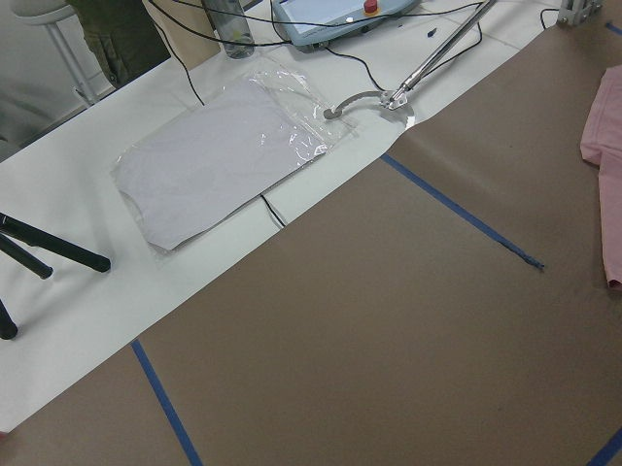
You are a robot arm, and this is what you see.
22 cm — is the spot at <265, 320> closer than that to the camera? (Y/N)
N
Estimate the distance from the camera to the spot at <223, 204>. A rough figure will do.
77 cm
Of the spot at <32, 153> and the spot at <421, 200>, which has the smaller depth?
the spot at <421, 200>
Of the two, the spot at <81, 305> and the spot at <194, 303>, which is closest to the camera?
the spot at <194, 303>
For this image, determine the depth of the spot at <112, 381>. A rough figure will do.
52 cm
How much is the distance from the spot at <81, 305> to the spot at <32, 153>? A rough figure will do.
46 cm
